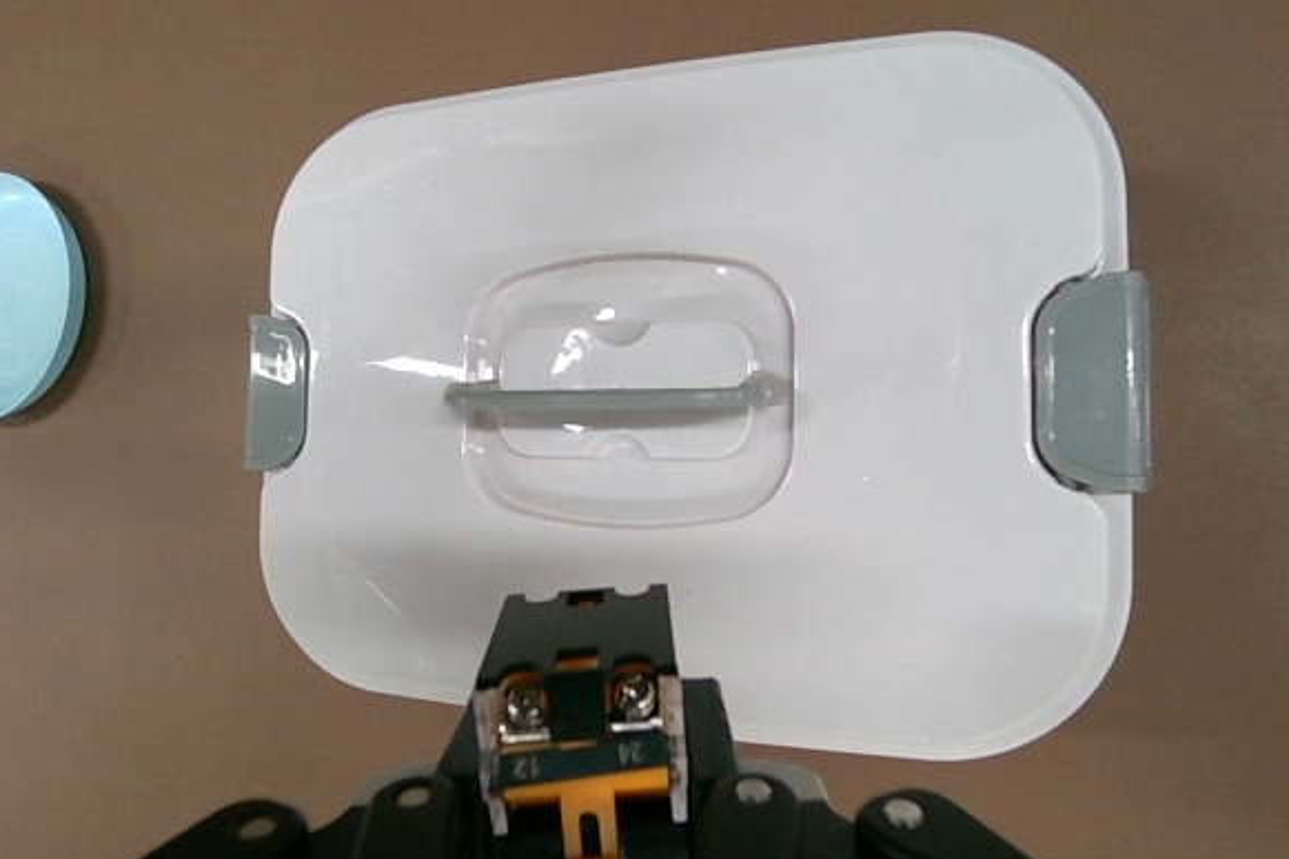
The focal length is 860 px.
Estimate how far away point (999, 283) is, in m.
0.269
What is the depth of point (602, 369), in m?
0.337
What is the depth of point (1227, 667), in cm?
37.3
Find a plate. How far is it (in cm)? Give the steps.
Location: (12, 260)
Endpoints: (13, 176), (13, 413)
Size in the image = 413 − 176 = 237 px
Physical size ≈ 17.2 cm
Depth = focal length × physical size / size in the image = 860 × 17.2 / 237 = 62.4 cm
